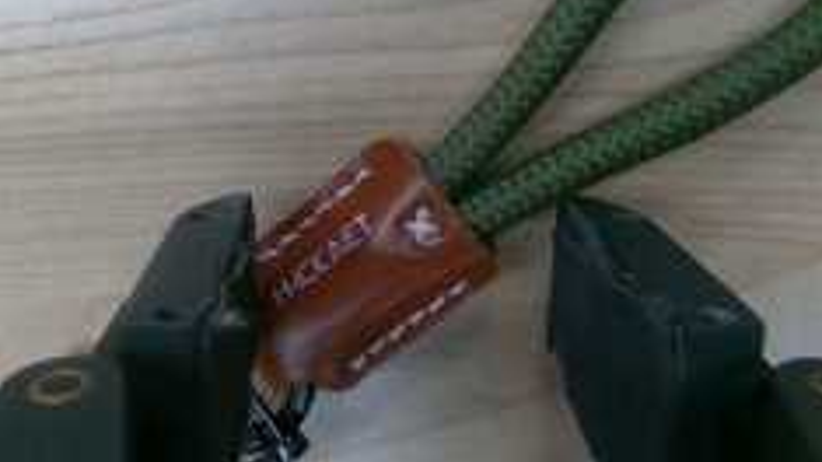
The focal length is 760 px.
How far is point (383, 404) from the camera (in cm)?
12.3
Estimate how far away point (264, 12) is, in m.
0.109
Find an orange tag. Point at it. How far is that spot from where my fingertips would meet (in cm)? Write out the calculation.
Where the fingertips would meet: at (404, 257), depth ≈ 11.2 cm
Orange tag: at (376, 257), depth ≈ 10.5 cm
Forward = object depth - fingertip depth = 10.5 - 11.2 = -0.7 cm
Right of the fingertips ≈ -0.5 cm
Down from the fingertips ≈ 0.0 cm
Total distance = sqrt(forward^2 + right^2 + down^2) = sqrt((-0.7)^2 + (-0.5)^2 + 0.0^2) = 0.9 cm
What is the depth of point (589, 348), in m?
0.083
